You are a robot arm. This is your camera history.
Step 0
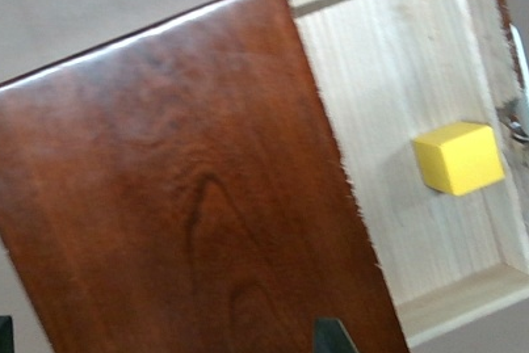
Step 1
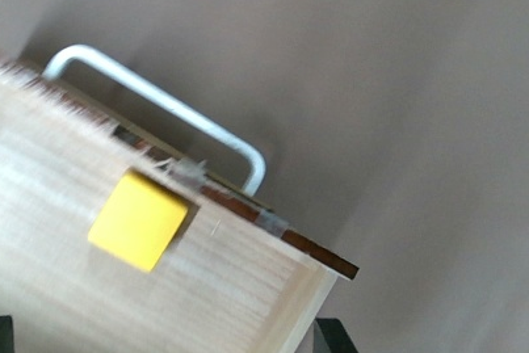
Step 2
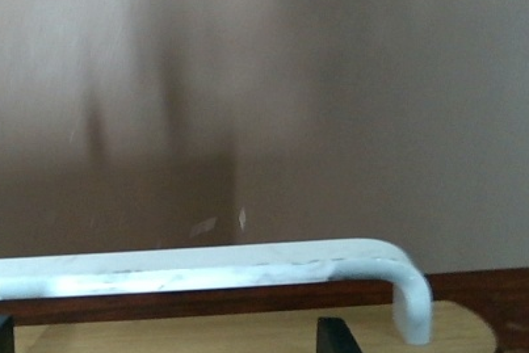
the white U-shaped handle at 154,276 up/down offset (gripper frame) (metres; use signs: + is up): 0.025
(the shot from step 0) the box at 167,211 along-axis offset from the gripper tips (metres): 0.208
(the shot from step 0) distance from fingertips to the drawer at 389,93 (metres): 0.370
